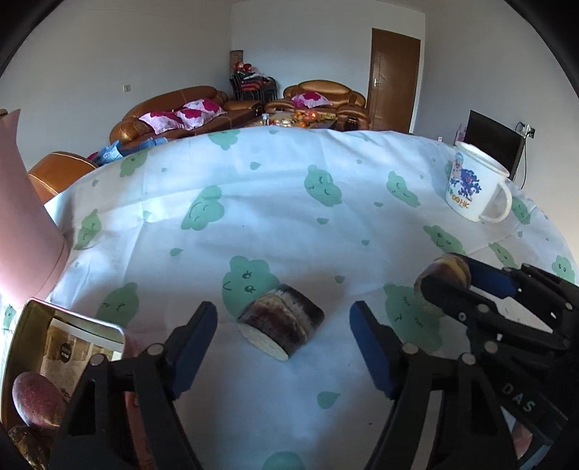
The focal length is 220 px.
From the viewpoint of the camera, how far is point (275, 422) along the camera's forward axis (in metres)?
0.098

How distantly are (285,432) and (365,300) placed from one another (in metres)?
0.110

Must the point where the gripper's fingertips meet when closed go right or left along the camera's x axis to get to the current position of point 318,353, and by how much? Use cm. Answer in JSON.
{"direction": "right", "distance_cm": 2.3}

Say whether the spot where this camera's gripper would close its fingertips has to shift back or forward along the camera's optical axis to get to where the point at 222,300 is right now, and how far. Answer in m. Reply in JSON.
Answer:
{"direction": "forward", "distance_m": 0.028}

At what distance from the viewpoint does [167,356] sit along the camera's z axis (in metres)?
0.066

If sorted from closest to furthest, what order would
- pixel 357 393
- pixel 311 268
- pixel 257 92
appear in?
1. pixel 357 393
2. pixel 311 268
3. pixel 257 92

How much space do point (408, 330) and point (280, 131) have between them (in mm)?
274

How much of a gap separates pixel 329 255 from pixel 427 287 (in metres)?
0.093

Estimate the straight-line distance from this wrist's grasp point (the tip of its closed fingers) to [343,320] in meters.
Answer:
0.049

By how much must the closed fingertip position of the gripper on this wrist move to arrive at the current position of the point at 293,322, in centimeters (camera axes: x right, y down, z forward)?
(0.6, 0.5, -1.7)

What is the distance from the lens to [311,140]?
27.4cm

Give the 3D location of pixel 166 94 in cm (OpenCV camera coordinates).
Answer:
(-146.9, -191.5, 199.5)

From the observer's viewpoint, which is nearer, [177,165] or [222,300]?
[222,300]

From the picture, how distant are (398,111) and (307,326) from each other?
4.381 meters

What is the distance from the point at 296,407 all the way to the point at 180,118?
102.16 inches

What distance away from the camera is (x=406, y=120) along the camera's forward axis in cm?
311.4

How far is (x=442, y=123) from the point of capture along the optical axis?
6.907ft

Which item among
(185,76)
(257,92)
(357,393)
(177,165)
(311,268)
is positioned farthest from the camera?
(257,92)

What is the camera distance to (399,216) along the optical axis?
238mm

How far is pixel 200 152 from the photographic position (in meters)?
0.252

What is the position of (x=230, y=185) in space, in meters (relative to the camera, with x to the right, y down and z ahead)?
(-0.063, -0.074, 0.255)

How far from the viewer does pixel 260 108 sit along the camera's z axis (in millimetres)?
2888

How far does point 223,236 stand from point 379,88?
4.242 meters

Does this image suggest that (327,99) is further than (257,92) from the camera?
No

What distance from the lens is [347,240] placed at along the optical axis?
0.206 m

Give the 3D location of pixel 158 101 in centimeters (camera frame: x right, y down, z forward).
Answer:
(-148.7, -174.8, 189.7)
